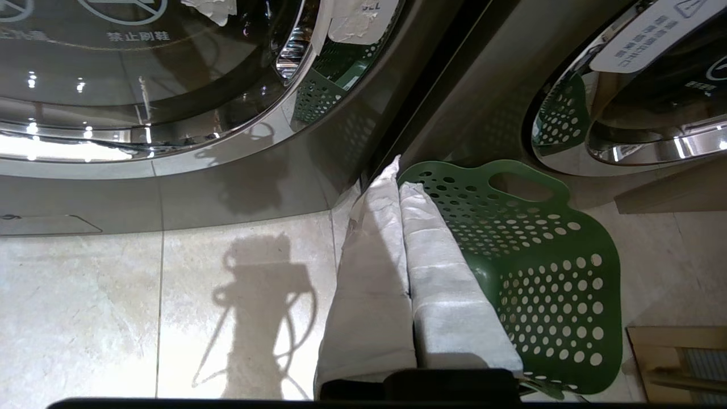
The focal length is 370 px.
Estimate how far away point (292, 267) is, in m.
0.78
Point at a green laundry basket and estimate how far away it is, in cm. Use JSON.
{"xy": [538, 249], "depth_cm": 69.5}
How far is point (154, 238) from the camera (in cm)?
72.9
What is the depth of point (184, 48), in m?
0.31
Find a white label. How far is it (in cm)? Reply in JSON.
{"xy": [354, 23], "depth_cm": 30.6}
